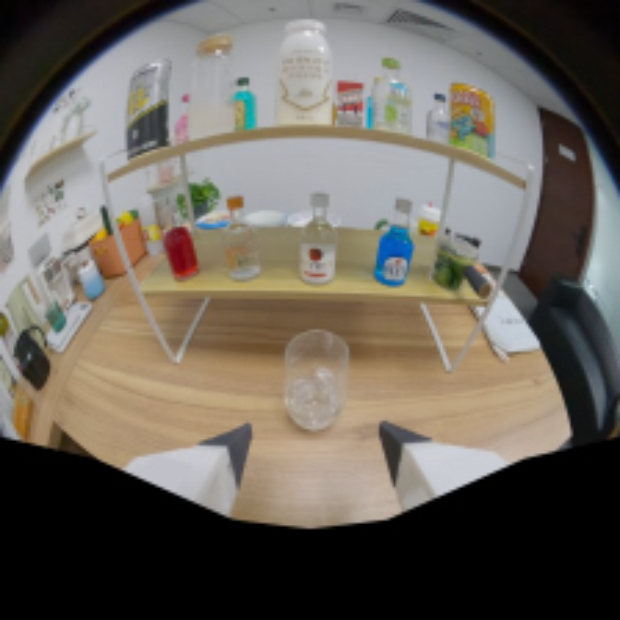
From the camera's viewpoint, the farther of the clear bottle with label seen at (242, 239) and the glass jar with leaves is the glass jar with leaves.
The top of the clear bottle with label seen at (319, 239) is 0.253 meters above the table.
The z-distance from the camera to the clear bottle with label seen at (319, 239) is 0.233 meters.
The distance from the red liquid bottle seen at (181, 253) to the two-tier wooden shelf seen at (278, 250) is 0.138 meters.
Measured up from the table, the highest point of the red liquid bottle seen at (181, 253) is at 0.223 meters.
